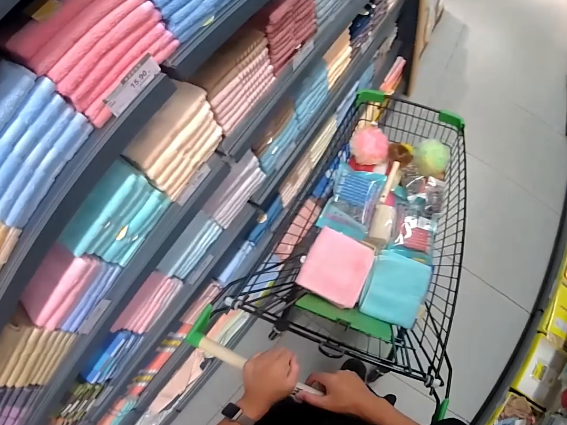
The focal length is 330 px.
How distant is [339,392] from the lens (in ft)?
1.582

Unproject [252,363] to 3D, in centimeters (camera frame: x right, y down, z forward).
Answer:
(-4.8, 26.8, 53.0)

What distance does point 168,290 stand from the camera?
0.849m

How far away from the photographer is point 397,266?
864mm

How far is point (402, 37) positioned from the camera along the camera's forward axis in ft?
4.796

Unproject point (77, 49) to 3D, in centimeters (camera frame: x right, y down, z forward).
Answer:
(-26.3, -21.7, 32.3)

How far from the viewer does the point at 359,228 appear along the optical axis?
99.0 cm

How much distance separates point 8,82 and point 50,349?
0.576 meters

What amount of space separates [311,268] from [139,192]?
0.533 m

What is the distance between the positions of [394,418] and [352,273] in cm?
48.3

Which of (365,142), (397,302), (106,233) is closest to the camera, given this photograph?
(106,233)

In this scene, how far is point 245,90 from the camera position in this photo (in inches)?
27.03

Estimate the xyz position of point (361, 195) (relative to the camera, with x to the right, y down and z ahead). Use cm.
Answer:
(24.7, -5.2, 101.1)

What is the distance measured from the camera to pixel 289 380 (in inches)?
20.39

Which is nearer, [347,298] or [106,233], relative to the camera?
[106,233]

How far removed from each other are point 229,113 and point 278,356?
1.654 feet

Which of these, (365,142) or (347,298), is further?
(365,142)

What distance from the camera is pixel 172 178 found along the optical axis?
62.8cm

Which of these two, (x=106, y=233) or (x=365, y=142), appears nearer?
(x=106, y=233)

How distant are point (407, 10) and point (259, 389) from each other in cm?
169.9

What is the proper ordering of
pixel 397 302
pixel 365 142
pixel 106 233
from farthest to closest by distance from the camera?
pixel 365 142
pixel 397 302
pixel 106 233

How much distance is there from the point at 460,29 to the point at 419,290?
221.9 centimetres

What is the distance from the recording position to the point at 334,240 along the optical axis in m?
0.914
